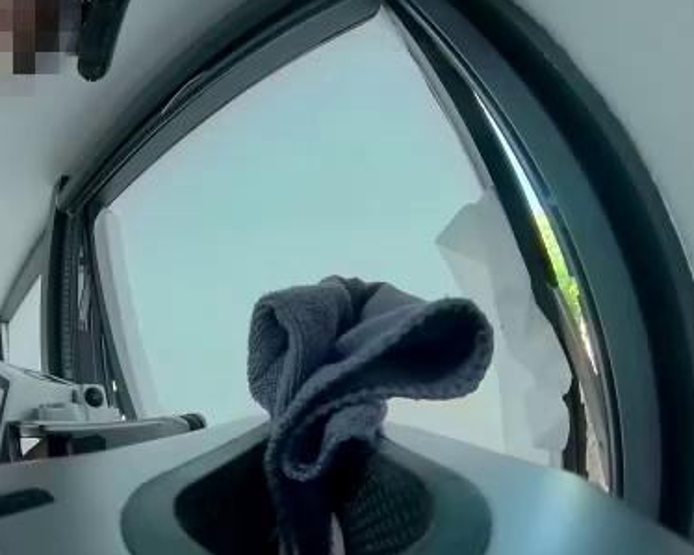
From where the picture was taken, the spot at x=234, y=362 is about 44cm away.
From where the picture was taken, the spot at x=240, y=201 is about 44cm away.
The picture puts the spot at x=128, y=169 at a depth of 47cm.
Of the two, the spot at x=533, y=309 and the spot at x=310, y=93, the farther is the spot at x=310, y=93.
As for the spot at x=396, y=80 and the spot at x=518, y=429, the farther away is the spot at x=396, y=80.
